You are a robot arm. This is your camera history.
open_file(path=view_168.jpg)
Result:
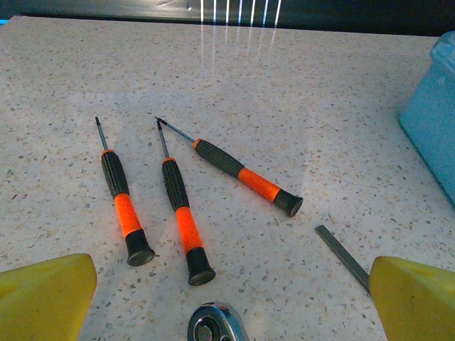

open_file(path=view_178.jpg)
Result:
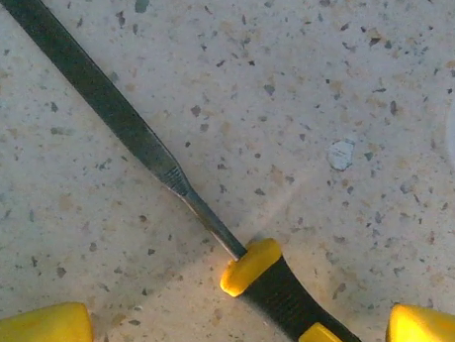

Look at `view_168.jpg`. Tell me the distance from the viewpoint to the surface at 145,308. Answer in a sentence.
The surface at 145,308 sits about 15.0 cm away.
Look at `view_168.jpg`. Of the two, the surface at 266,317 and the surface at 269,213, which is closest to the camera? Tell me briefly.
Looks like the surface at 266,317.
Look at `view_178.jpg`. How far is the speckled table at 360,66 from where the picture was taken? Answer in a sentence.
The speckled table at 360,66 sits about 10.4 cm away.
